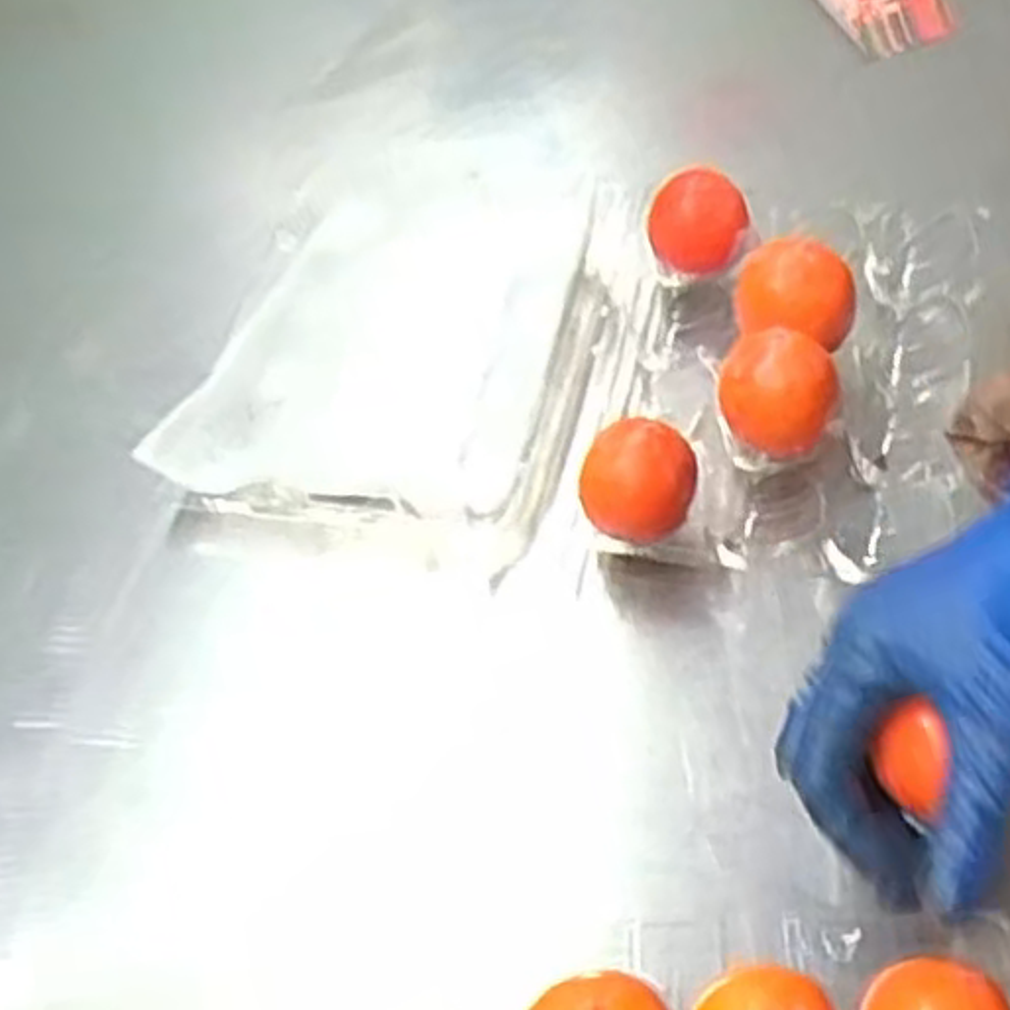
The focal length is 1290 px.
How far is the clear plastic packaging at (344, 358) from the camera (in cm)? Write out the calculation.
Edge pixels: (133, 451), (567, 451)
Actual span ≈ 18.9 cm
Span in pixels = 567 - 133 = 434 px
Depth = focal length * actual span / span in pixels = 1290 * 18.9 / 434 = 56.2 cm
